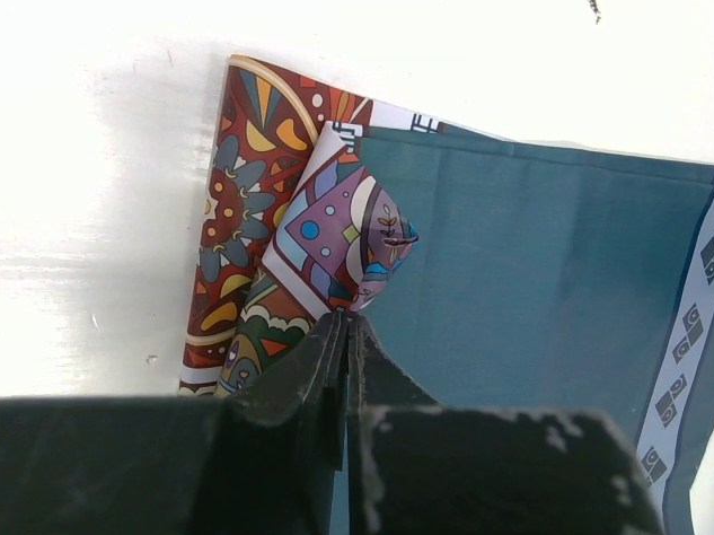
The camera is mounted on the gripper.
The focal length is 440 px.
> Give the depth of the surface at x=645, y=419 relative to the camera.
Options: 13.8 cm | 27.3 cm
27.3 cm
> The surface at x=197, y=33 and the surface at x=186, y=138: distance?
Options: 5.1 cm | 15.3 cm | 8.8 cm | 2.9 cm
2.9 cm
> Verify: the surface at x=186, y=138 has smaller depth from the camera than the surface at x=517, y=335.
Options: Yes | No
Yes
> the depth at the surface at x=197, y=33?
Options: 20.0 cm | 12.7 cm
12.7 cm
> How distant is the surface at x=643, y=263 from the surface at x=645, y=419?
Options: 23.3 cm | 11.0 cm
11.0 cm
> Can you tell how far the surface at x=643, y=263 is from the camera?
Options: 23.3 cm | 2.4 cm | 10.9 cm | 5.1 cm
23.3 cm
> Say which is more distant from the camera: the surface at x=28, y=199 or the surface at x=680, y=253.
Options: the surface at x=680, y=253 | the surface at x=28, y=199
the surface at x=680, y=253
